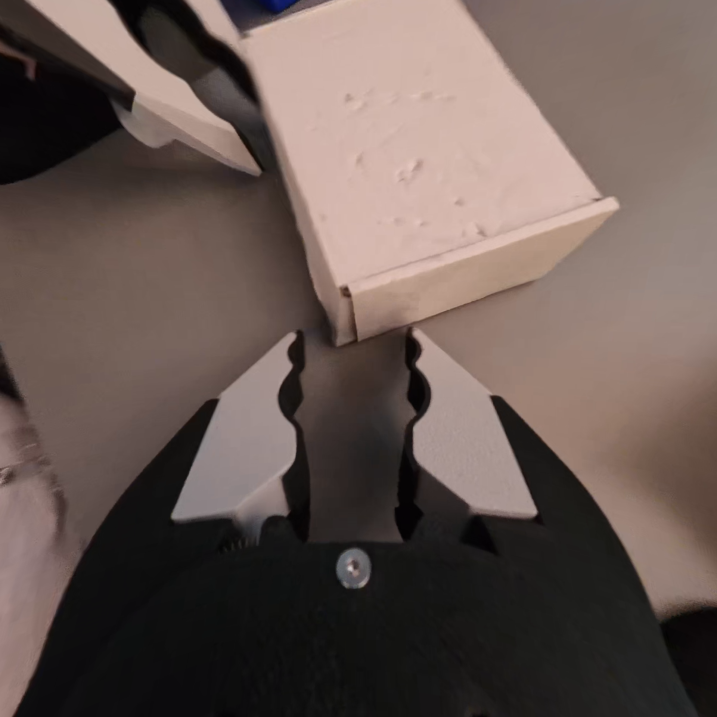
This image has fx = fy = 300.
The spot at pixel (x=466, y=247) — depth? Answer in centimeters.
around 11.0 centimeters
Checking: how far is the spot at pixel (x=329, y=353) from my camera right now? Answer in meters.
around 0.157 meters
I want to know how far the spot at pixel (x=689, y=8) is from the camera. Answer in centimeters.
around 21.2 centimeters
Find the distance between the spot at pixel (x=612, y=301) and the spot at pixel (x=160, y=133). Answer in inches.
around 10.2 inches
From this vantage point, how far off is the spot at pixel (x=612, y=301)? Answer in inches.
around 6.2 inches
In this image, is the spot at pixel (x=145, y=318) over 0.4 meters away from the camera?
no
